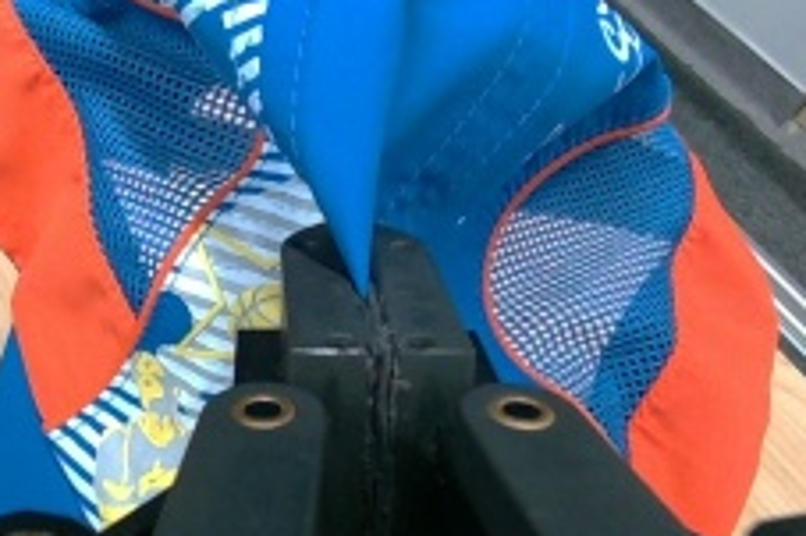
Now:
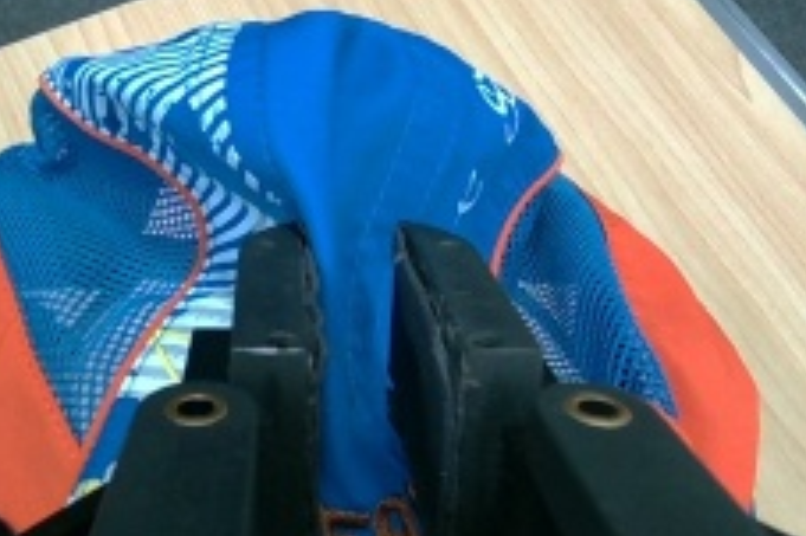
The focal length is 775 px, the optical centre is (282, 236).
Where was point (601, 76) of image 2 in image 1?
hidden
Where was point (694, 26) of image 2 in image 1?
hidden
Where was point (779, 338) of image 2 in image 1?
hidden
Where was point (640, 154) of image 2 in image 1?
hidden
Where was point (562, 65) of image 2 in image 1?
hidden
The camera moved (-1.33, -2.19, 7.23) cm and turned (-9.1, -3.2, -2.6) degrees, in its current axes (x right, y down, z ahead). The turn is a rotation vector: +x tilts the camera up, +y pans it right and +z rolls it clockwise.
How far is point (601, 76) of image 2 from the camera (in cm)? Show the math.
Same point in image 1: hidden, so can't triangulate
Depth by eye ≈ 45.5 cm
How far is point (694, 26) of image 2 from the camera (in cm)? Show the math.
Same point in image 1: hidden, so can't triangulate
Depth by eye ≈ 47.2 cm
